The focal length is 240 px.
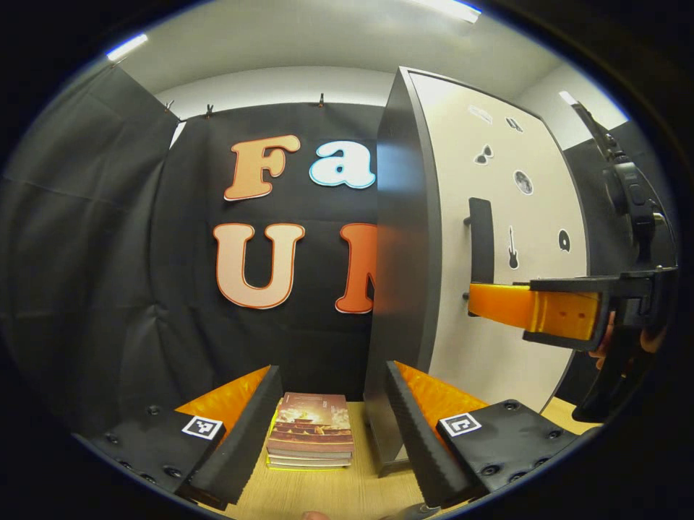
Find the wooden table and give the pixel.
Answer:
(331,491)

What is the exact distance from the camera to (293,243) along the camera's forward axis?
708 mm

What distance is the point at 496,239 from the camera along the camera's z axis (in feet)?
0.822

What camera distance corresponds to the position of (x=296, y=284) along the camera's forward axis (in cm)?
69.5

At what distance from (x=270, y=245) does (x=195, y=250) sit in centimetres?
30.4

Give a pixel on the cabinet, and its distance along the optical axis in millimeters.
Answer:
[403, 289], 338 millimeters

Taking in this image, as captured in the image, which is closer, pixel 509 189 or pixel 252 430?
pixel 252 430

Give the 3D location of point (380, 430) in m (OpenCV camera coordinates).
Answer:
(0.072, 0.365, 0.322)

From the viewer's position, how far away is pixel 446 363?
0.238 metres

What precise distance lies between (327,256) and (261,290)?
0.246m

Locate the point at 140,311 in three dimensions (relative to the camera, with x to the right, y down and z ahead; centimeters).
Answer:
(-71.9, 20.5, 54.9)

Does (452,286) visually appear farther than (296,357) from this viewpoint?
No

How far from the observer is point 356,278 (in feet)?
2.271

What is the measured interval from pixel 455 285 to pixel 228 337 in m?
0.753

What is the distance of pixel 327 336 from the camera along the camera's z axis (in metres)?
0.678

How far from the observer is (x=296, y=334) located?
681 mm

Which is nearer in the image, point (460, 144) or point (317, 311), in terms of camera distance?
point (460, 144)

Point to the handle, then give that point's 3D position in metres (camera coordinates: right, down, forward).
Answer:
(481, 242), at (0.144, -0.022, 0.217)

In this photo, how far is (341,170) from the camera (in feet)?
2.479

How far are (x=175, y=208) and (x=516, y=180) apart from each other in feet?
3.311
